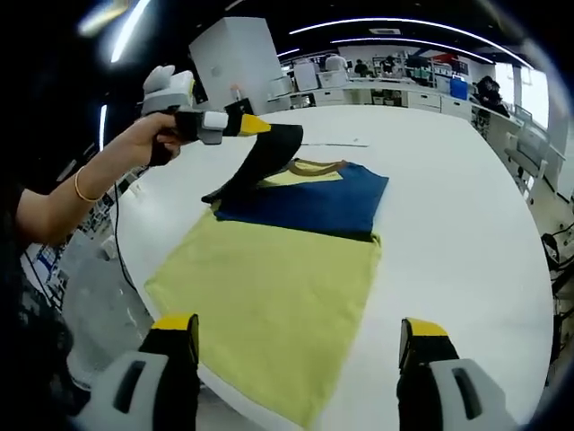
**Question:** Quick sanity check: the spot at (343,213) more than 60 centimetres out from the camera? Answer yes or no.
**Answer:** No

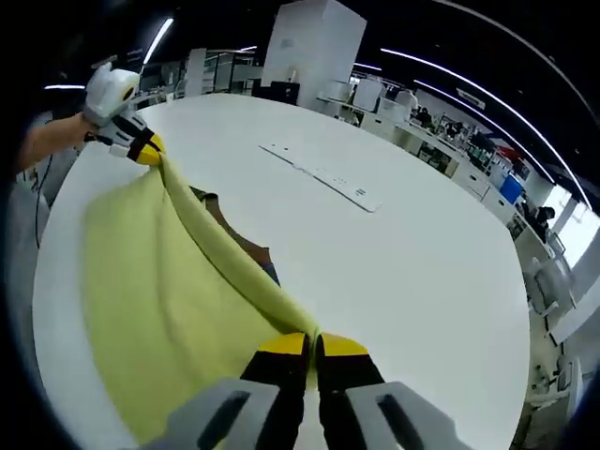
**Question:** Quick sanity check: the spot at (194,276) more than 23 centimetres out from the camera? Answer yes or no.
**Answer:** No

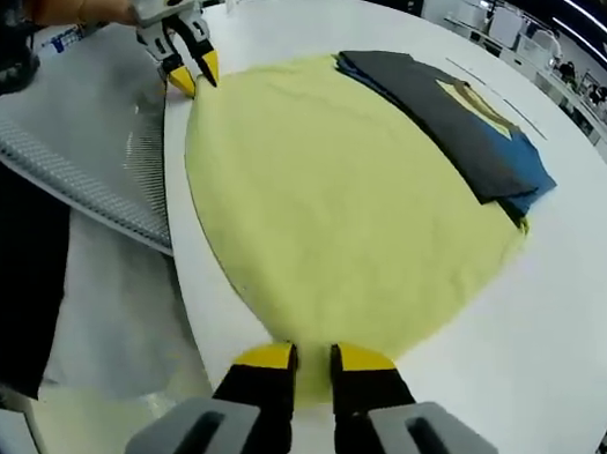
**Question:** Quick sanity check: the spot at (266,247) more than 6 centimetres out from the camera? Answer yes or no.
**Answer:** Yes

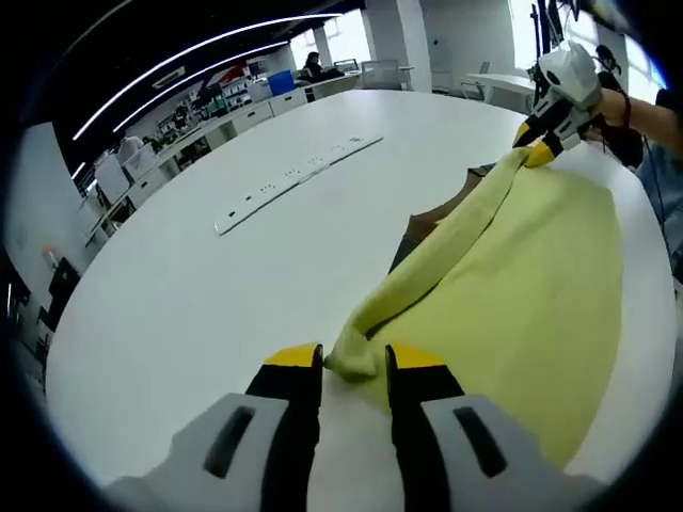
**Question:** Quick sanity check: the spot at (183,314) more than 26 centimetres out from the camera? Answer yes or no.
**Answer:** No

